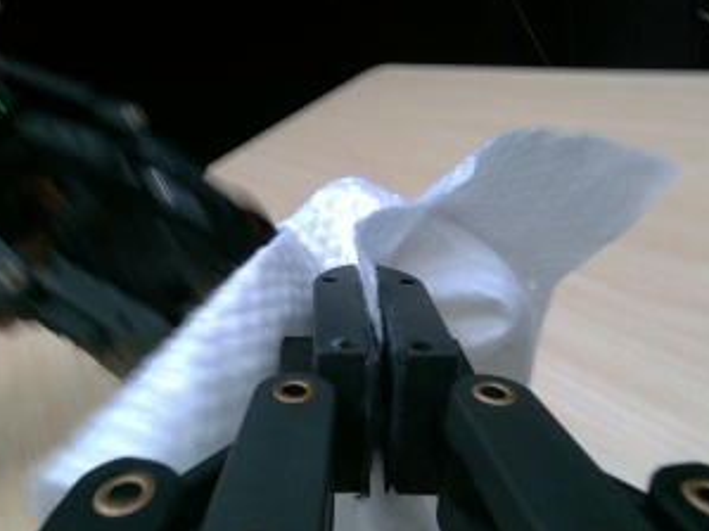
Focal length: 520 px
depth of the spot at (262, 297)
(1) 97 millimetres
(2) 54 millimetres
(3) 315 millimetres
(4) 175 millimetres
1

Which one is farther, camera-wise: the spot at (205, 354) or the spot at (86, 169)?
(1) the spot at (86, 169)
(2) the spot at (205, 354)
1

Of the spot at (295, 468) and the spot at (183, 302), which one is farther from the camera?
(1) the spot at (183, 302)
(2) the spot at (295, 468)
1

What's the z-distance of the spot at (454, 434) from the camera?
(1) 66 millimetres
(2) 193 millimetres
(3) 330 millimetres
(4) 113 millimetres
1

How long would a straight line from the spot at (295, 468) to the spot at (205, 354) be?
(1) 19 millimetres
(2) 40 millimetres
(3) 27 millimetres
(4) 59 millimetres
2

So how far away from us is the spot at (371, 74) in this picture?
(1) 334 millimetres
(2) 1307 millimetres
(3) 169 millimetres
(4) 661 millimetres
4

